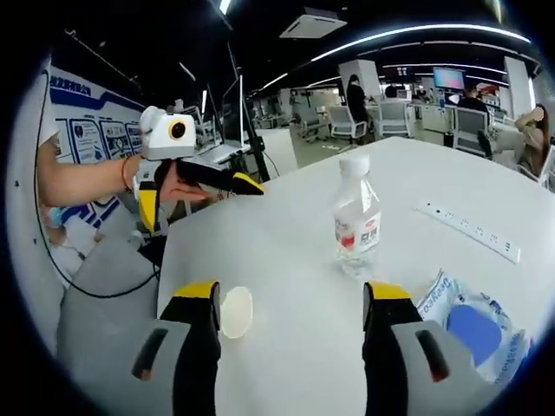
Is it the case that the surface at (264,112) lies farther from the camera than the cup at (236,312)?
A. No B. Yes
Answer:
B
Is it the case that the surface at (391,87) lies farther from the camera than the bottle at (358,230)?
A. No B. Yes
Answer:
B
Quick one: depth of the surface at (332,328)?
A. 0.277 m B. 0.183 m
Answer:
B
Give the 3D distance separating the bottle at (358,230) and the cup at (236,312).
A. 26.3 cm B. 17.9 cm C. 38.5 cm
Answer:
B
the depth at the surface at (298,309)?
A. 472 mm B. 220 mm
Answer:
B
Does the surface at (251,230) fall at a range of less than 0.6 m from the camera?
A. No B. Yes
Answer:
B
